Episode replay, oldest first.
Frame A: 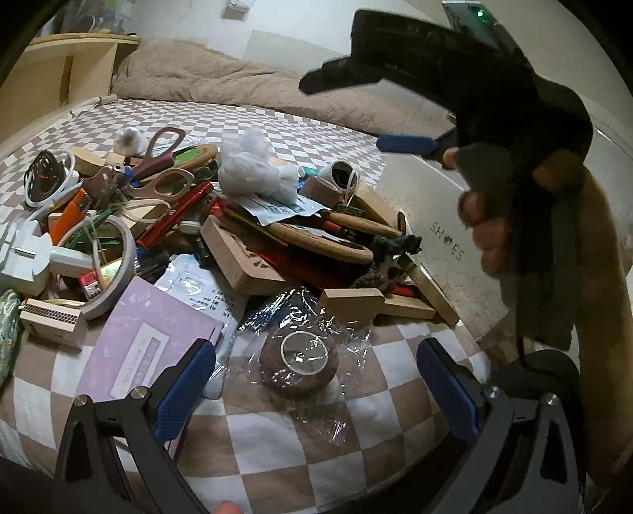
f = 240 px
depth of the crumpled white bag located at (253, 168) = 0.165 m.
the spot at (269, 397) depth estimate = 0.131 m.
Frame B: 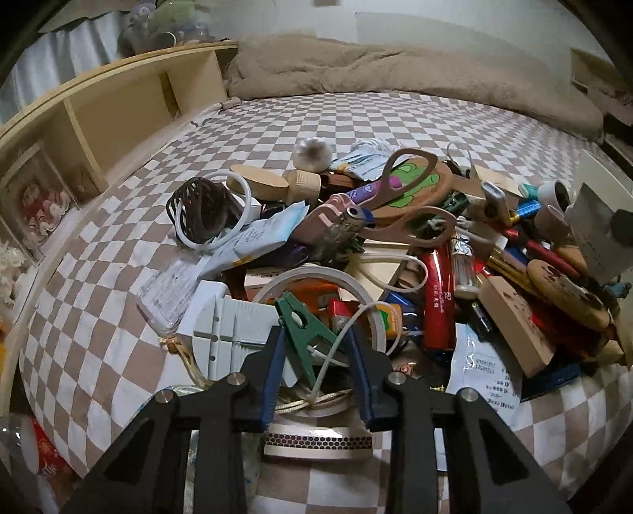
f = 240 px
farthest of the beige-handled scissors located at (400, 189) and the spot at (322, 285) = The beige-handled scissors located at (400, 189).
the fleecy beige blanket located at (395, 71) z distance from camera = 0.651 m.
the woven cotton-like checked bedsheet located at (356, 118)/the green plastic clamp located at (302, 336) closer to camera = The green plastic clamp.
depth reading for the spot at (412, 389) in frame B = 0.070 m.
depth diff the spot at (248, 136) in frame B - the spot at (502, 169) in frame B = 0.163 m.
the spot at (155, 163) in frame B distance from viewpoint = 0.429 m.
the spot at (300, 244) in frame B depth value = 0.170 m.
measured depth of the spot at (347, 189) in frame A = 0.281 m.
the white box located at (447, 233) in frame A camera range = 0.266 m.
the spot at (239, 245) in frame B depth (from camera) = 0.169 m.
